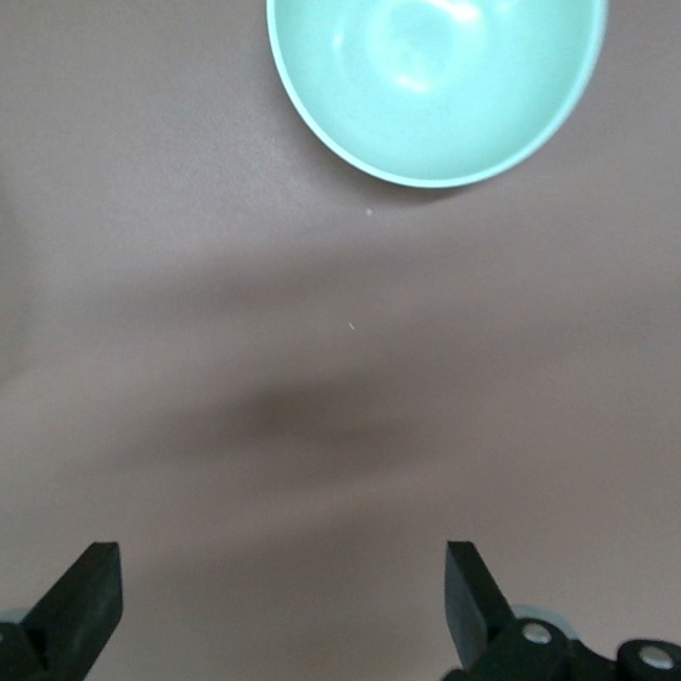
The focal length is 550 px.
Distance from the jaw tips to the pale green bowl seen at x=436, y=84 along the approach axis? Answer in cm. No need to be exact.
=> About 12 cm
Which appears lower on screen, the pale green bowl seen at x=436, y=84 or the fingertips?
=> The fingertips
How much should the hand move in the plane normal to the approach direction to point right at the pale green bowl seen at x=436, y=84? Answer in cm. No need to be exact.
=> Right by 7 cm; up by 18 cm
